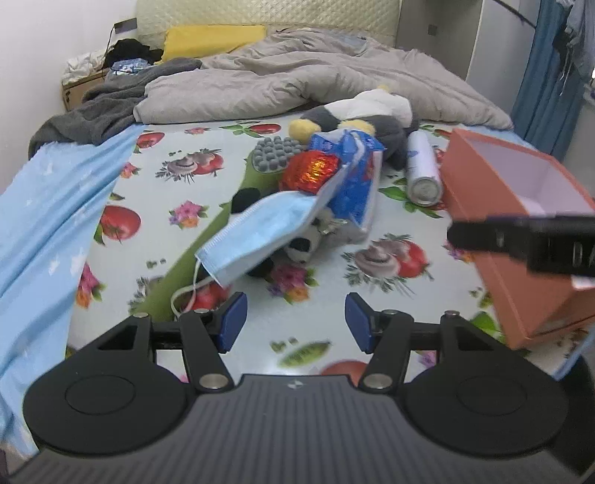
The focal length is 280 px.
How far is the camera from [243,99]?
0.595 meters

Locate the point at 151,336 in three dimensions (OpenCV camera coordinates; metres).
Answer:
(-0.049, 0.035, 0.081)

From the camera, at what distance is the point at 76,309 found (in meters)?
0.211

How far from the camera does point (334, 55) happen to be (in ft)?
2.653

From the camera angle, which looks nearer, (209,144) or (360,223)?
(360,223)

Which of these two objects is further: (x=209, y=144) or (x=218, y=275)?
(x=209, y=144)

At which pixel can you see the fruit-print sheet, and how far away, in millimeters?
(156, 209), 378 millimeters

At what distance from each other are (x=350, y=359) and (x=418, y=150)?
1.268 ft

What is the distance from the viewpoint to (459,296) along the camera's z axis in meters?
0.297

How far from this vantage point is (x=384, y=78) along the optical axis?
2.221 ft

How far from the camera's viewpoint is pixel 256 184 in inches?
15.28

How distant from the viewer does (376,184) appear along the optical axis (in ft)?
1.190

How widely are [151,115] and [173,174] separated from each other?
0.897 feet

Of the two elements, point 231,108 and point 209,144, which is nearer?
point 209,144

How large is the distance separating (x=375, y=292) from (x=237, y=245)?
6.34 inches

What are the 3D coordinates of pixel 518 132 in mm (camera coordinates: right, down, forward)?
(2012, -918, 1799)

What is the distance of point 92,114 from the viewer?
0.592 meters

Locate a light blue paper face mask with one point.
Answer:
(264, 231)

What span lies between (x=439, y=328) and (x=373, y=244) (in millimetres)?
279
